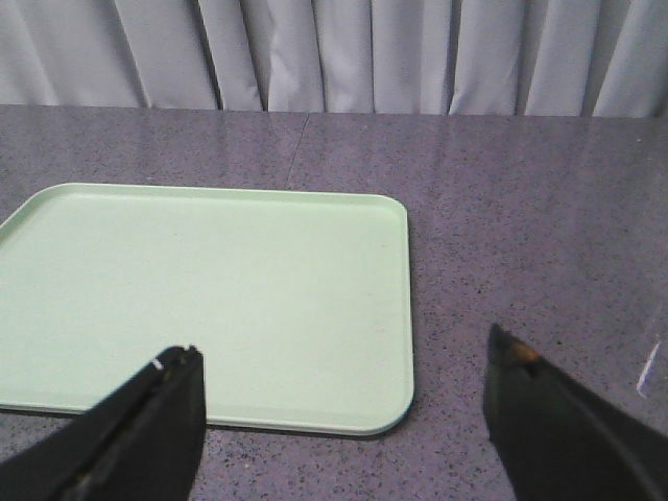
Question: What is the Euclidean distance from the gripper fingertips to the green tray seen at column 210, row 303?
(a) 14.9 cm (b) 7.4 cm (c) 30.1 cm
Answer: (c)

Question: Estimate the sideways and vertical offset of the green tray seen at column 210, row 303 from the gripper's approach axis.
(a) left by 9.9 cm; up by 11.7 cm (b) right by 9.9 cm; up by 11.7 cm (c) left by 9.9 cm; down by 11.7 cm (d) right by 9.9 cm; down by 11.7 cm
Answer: (c)

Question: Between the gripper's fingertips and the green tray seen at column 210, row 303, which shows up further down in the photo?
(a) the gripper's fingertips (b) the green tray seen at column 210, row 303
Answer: (a)

